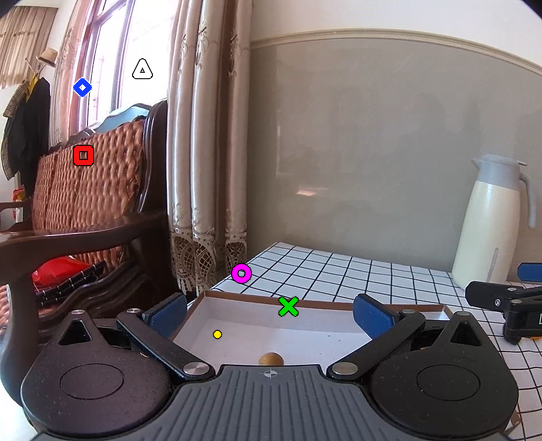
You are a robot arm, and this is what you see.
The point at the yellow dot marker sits 0.29 m from the camera.
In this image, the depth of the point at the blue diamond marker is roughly 1.17 m.
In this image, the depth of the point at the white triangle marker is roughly 0.96 m.
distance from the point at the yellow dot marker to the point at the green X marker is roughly 0.10 m
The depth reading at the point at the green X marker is 0.30 m.
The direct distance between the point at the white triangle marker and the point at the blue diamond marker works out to 0.72 m.
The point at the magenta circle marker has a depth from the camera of 0.47 m.
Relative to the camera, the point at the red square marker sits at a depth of 0.83 m.
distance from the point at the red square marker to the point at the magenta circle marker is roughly 0.93 m
